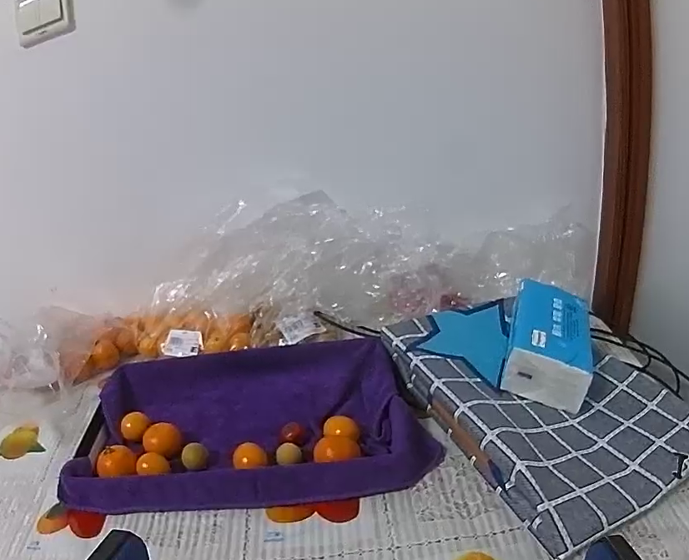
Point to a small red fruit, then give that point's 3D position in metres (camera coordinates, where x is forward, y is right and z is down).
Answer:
[291,432], at (0.473, -0.051, 0.144)

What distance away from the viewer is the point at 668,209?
61.6cm

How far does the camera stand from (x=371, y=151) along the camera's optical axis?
0.69m

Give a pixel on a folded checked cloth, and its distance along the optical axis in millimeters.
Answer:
(573,439), 435 millimeters

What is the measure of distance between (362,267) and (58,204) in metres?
0.46

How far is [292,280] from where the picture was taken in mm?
694

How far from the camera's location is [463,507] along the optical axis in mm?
394

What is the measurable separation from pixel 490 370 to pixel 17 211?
70.9 centimetres

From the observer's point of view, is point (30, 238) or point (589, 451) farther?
point (30, 238)

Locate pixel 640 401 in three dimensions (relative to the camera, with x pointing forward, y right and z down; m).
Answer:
(0.457, 0.306, 0.112)

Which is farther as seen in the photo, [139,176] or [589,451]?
[139,176]

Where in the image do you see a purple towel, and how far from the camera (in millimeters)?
[239,484], 411 millimeters

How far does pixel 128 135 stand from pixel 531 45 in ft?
1.86

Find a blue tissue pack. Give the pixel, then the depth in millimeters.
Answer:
(549, 355), 463 millimeters

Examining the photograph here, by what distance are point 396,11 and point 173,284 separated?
49.0 cm

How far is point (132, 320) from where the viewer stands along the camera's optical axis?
2.335 ft

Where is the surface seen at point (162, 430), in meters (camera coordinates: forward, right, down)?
(0.478, -0.185, 0.144)

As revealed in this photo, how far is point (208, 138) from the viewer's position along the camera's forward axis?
0.67 m

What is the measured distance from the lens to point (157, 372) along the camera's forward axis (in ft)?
1.93

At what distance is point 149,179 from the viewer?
68.4 cm

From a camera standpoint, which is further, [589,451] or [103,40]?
[103,40]
